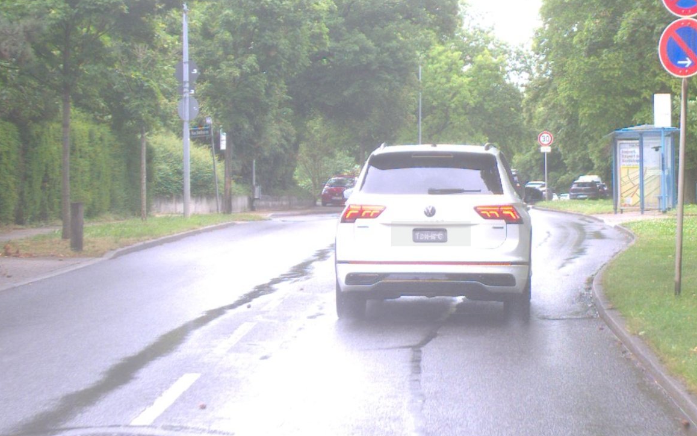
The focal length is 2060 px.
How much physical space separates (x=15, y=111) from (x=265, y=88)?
16.2 m

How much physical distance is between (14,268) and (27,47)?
16.4ft

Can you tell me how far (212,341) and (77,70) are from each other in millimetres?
17800

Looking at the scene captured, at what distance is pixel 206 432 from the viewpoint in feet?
37.2

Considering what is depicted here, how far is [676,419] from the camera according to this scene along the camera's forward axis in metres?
12.0

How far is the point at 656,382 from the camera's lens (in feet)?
46.0

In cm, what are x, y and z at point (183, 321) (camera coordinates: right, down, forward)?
(-150, 93, 1878)

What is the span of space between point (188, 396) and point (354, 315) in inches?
209

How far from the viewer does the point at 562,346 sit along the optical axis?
16.5 m

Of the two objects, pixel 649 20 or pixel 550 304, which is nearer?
pixel 550 304

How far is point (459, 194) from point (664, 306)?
2.29 meters

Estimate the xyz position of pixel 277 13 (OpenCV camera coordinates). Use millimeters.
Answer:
(-1902, -5475, 55601)

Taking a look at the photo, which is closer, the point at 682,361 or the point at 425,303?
the point at 682,361

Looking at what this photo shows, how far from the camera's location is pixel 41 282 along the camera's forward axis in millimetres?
24213

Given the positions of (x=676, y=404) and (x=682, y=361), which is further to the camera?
(x=682, y=361)

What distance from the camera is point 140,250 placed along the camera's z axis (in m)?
32.1

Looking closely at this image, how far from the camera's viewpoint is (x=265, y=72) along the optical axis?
186 feet

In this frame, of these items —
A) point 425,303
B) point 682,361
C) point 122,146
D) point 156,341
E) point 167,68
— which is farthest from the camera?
point 122,146

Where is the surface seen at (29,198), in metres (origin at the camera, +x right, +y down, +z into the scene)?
(-6.29, -0.39, 40.66)

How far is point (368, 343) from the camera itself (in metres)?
17.9

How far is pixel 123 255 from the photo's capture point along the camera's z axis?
3033cm

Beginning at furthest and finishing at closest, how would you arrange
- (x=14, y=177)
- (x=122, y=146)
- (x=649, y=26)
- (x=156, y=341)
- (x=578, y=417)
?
(x=122, y=146), (x=649, y=26), (x=14, y=177), (x=156, y=341), (x=578, y=417)

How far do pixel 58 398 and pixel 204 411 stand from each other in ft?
3.43
